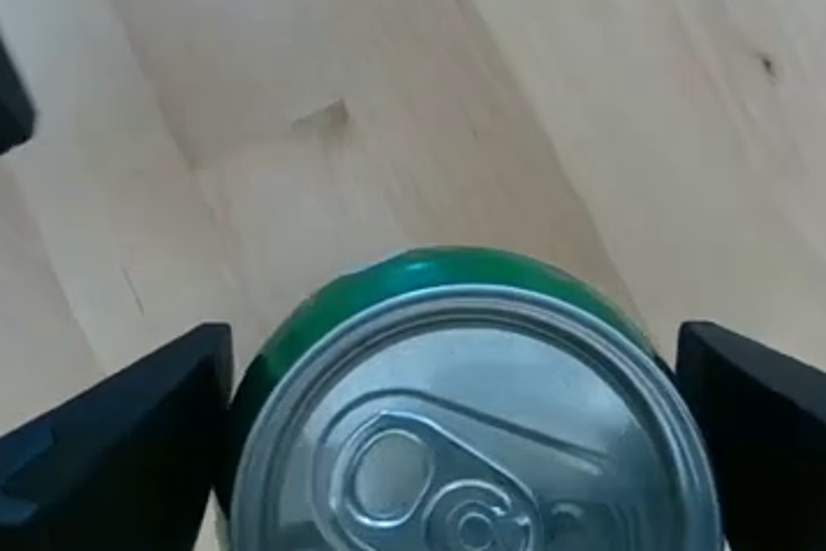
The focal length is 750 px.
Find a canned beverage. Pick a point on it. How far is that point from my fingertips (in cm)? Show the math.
Where the fingertips would meet: at (441, 354), depth: about 11.0 cm
Canned beverage: at (470, 485), depth: about 8.7 cm
Ahead = object depth - fingertip depth = 8.7 - 11.0 = -2.3 cm
Right of the fingertips: about 0.1 cm
Down from the fingertips: about 1.1 cm
Total distance = sqrt(ahead^2 + right^2 + down^2) = sqrt((-2.3)^2 + 0.1^2 + 1.1^2) = 2.6 cm
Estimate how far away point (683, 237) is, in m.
0.20
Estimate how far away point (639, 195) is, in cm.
20.6
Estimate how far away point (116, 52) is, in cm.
21.6
